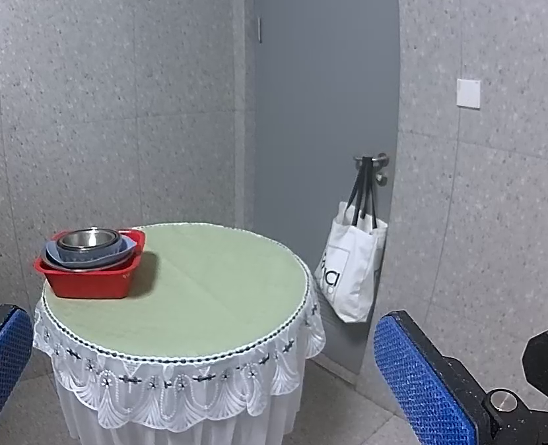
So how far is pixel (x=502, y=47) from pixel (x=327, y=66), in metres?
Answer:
0.752
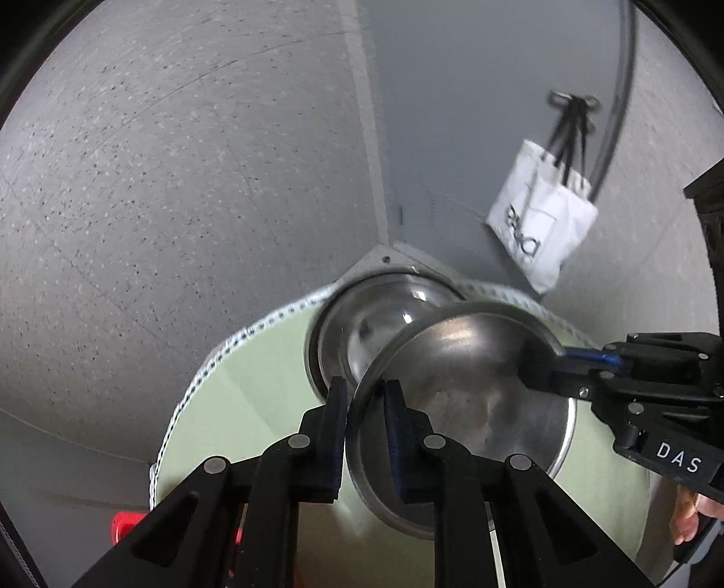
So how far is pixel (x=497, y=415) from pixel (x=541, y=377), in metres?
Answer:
0.033
